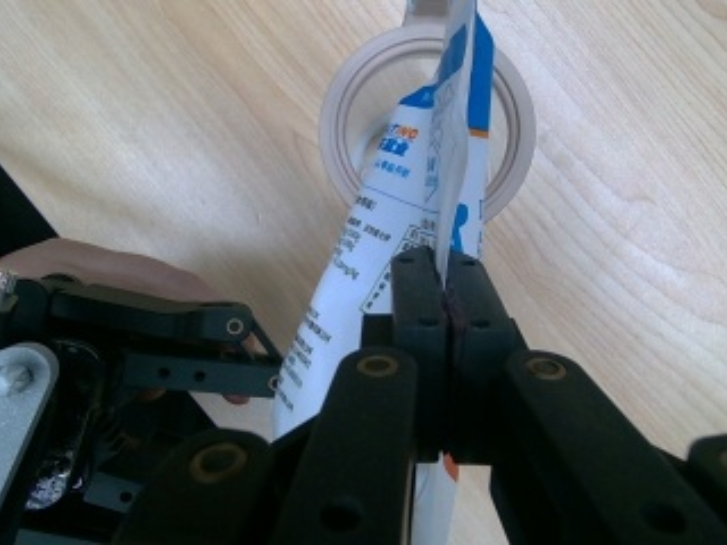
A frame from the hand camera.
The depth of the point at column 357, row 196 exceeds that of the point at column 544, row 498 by 10 cm.
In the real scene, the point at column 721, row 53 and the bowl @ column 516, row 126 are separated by 17 cm, point to point.
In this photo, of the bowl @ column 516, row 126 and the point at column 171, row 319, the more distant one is the bowl @ column 516, row 126.
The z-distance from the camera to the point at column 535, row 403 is 6 cm.
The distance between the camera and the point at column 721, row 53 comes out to 26 cm.
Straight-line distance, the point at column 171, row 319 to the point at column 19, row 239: 27 cm.
